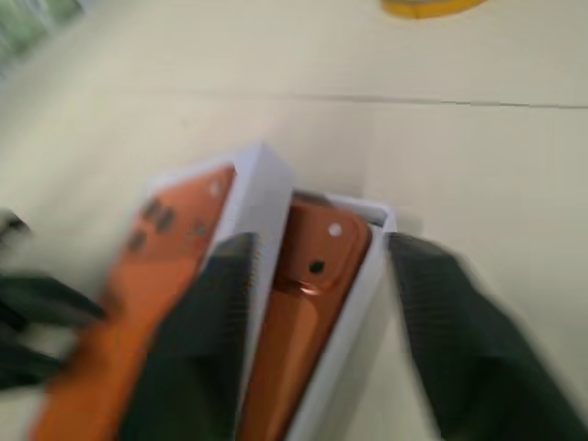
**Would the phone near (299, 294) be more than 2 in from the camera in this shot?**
Yes.

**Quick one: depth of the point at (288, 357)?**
13.7 cm.

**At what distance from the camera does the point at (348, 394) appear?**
13.9 cm.

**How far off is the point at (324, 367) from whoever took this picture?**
13.7 cm.

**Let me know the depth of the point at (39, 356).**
14.7 cm.

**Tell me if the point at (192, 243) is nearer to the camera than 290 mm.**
Yes.

